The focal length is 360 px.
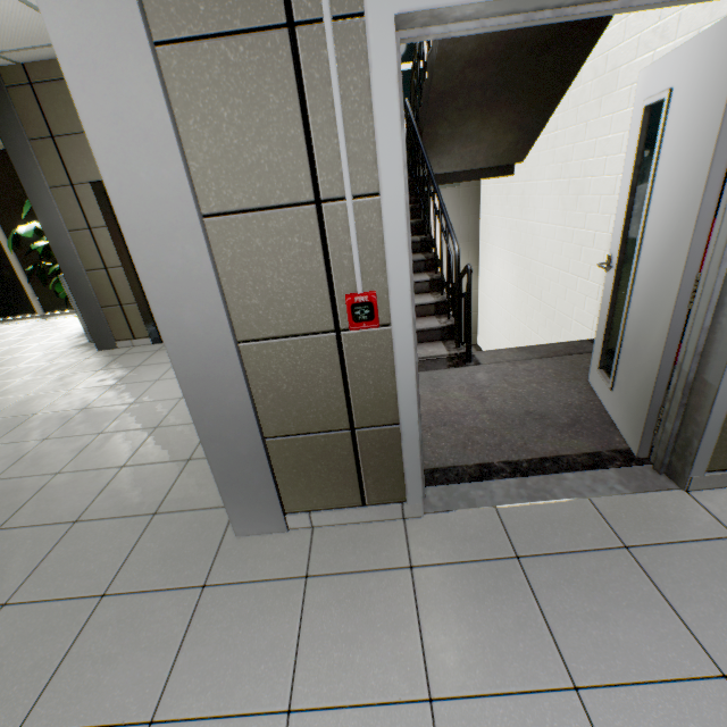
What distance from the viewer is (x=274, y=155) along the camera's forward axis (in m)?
1.26

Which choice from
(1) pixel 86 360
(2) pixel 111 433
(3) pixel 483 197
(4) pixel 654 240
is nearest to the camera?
(4) pixel 654 240

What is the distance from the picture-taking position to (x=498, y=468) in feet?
7.34

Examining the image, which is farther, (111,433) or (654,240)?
(111,433)

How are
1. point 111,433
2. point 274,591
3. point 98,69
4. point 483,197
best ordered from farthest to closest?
1. point 483,197
2. point 111,433
3. point 274,591
4. point 98,69

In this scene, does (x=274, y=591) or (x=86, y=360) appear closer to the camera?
(x=274, y=591)

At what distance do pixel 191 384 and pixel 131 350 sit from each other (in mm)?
4339

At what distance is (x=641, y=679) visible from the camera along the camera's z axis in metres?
1.25

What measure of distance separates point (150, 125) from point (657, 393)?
8.57ft

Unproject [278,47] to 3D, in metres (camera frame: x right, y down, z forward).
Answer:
(-0.26, -0.99, 1.14)

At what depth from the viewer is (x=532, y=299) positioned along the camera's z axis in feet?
17.3

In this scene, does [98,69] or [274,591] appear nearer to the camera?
[98,69]

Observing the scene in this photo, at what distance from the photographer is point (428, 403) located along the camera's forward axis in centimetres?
299

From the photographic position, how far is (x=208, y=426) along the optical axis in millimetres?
1691

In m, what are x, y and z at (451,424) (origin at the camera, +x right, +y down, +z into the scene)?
(0.65, 0.45, 2.70)

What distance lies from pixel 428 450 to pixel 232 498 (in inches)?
49.9

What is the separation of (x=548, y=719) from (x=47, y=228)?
251 inches

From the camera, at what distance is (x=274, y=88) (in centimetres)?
118

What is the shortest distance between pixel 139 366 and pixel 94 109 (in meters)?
3.96

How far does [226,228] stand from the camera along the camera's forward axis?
4.46ft

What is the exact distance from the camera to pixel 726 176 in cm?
205

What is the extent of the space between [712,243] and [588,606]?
65.2 inches

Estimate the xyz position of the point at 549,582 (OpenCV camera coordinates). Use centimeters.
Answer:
(81, 95, 159)
